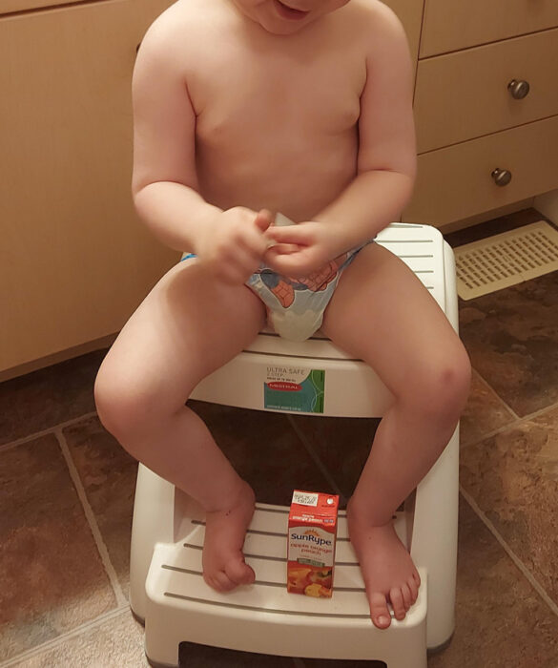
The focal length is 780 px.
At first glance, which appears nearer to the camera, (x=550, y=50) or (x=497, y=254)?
(x=550, y=50)

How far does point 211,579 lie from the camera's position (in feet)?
2.70

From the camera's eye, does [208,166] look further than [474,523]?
No

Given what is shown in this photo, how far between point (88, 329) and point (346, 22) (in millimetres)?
597

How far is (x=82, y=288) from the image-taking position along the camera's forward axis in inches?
43.3

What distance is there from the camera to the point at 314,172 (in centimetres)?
80

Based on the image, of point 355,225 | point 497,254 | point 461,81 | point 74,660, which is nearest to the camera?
point 355,225

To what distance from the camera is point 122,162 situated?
999mm

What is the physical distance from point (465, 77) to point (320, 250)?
2.03 feet

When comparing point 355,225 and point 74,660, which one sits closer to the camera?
point 355,225

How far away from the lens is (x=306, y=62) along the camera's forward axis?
0.76 m

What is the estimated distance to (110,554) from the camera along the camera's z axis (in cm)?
101

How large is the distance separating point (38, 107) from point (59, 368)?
48 cm

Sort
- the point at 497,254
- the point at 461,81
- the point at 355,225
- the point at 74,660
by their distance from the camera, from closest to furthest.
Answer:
the point at 355,225 < the point at 74,660 < the point at 461,81 < the point at 497,254

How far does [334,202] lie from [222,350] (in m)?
0.19

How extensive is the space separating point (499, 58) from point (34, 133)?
71 centimetres

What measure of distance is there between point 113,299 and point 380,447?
0.50 metres

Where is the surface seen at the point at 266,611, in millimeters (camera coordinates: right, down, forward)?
(-13, 288, 812)

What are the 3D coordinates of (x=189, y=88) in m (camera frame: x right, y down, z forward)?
(-0.09, -0.24, 0.75)

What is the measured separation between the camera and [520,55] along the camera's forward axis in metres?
1.21

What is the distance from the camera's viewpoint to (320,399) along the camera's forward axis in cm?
85

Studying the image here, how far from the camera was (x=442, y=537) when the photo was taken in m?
0.85

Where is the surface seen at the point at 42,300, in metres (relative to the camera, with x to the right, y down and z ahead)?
(-0.33, -0.05, 1.08)
